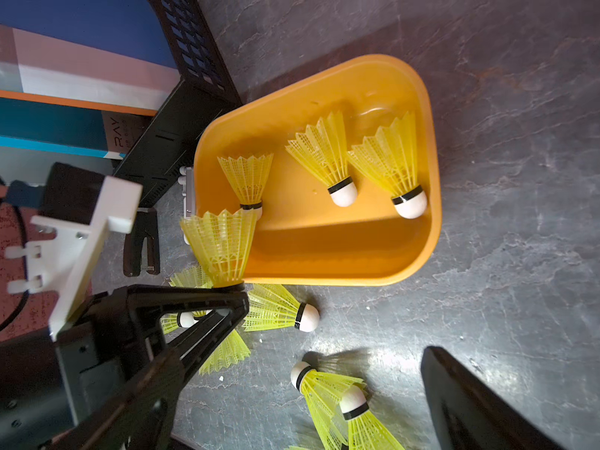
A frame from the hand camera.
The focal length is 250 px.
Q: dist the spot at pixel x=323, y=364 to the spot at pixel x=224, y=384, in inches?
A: 6.8 in.
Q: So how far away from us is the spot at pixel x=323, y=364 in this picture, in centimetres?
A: 29.4 cm.
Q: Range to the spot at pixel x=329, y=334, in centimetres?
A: 28.9 cm.
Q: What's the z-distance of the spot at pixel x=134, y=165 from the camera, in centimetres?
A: 33.8 cm.
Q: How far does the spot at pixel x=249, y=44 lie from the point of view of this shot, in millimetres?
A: 326 mm.
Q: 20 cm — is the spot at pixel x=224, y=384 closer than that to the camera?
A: No.
